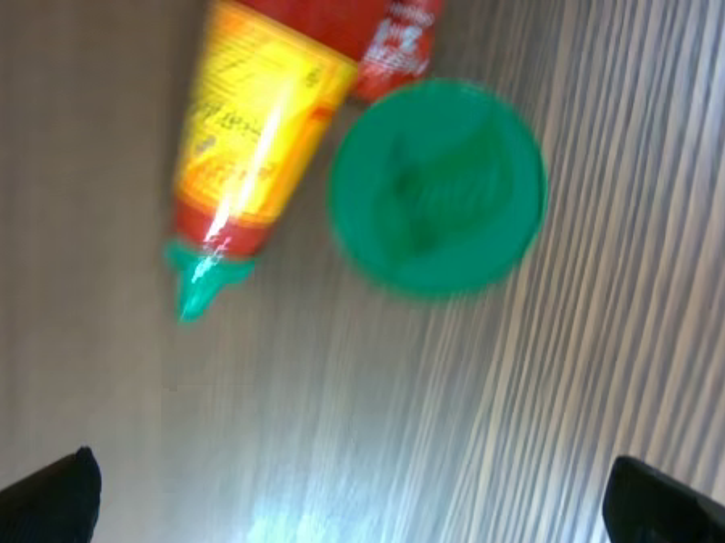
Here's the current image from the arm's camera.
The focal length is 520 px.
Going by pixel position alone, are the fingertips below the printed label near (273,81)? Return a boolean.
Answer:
True.
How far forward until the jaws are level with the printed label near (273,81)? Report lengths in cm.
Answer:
Approximately 12.8 centimetres.
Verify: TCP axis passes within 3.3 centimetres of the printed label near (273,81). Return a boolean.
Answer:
False
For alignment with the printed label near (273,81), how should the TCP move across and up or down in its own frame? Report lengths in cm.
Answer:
2.9 centimetres to the left, then 6.1 centimetres up.
